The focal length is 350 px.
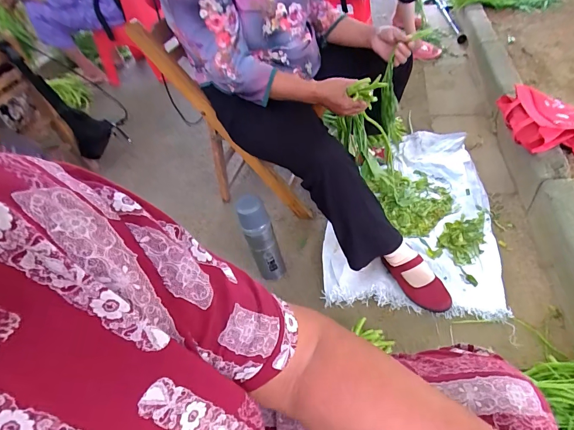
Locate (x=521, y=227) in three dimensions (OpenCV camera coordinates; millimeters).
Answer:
(729, 39, 1028)

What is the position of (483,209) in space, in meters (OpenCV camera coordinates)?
(0.628, -0.018, 1.069)

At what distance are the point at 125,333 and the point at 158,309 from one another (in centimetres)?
2.4

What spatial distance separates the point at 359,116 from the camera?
0.882m

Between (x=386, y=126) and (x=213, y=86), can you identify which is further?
(x=386, y=126)

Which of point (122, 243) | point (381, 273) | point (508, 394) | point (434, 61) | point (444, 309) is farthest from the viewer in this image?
point (434, 61)

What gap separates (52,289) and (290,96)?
0.701m

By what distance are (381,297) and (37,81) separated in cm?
135.9

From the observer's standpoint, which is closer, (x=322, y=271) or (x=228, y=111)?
(x=228, y=111)

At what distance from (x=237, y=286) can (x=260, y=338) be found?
43 millimetres

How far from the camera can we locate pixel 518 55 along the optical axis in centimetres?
154.7

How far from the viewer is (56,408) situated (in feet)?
0.573

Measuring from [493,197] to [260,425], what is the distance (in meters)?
1.119

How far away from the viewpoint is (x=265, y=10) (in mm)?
791

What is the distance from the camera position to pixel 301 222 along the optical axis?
1184 millimetres

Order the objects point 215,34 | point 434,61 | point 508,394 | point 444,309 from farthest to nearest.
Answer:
1. point 434,61
2. point 444,309
3. point 215,34
4. point 508,394

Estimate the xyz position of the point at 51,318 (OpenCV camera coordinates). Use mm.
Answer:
(-114, 51, 185)

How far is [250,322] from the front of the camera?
0.271 m

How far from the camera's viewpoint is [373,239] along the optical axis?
83.4 cm

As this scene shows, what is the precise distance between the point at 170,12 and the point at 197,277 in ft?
2.535

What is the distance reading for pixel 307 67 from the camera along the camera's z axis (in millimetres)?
910

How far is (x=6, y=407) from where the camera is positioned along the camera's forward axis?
163mm

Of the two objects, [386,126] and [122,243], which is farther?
[386,126]
